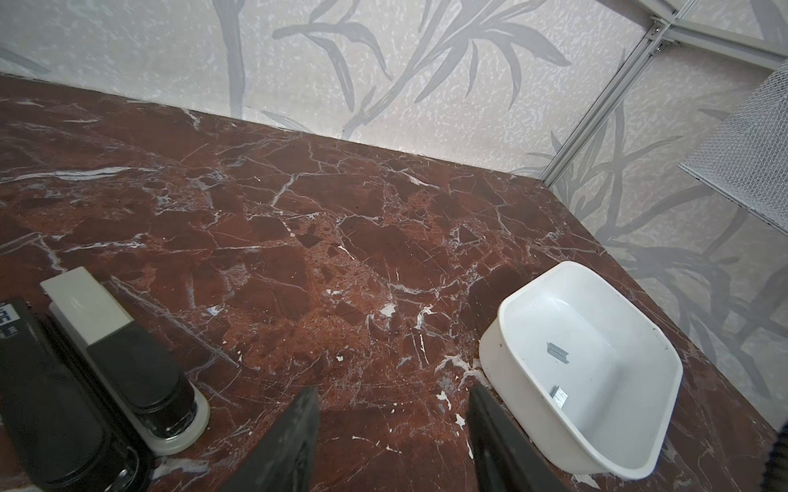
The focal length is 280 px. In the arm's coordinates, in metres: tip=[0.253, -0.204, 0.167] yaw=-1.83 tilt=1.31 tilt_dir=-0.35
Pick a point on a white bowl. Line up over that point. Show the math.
White bowl: pixel (619, 373)
Going straight down, the gripper lands at: (316, 490)
Error right in the picture ~ 0.373 m
Error up in the picture ~ 0.124 m
Picture right, in the arm's axes = (cos(yaw), sin(yaw)) = (cos(-1.83), sin(-1.83)) = (-0.256, -0.967)
Picture up, in the arm's axes = (-sin(yaw), cos(yaw)) = (0.967, -0.256)
Move = error right * picture right + error up * picture up = 0.373 * (-0.256, -0.967) + 0.124 * (0.967, -0.256) = (0.024, -0.392) m
Target = tip + move = (0.253, -0.204) + (0.024, -0.392) = (0.277, -0.596) m
Distance to move = sqrt(0.024**2 + (-0.392)**2) = 0.393 m
Already lined up (within 0.02 m)? 0.393 >= 0.02, so no
